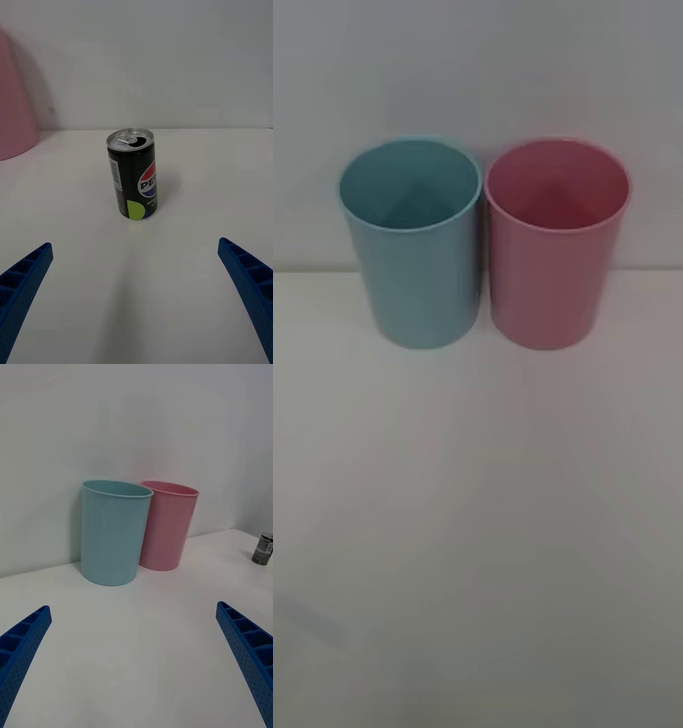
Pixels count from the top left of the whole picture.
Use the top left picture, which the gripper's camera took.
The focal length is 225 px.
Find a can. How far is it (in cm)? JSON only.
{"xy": [133, 173], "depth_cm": 24.1}
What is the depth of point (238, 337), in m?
0.17
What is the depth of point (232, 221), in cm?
26.9
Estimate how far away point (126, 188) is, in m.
0.25
